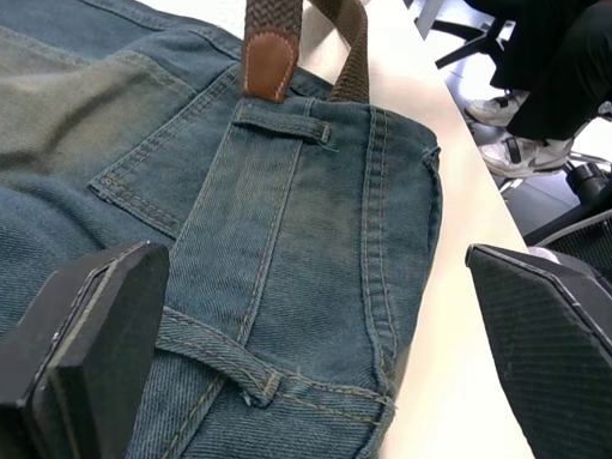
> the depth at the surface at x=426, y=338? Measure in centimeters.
19.5
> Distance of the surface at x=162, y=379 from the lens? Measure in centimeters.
15.2
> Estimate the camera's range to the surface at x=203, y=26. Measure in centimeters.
28.9
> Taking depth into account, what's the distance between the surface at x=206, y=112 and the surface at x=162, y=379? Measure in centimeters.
14.8
